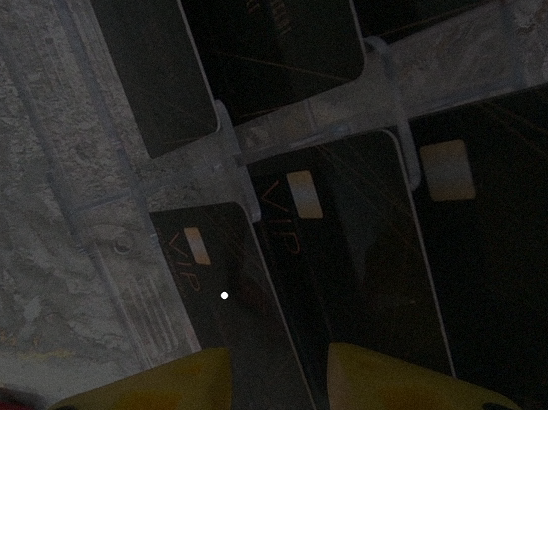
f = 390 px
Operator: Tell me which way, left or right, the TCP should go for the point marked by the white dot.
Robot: left
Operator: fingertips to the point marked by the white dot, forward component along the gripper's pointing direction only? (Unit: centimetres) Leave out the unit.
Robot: 2.0
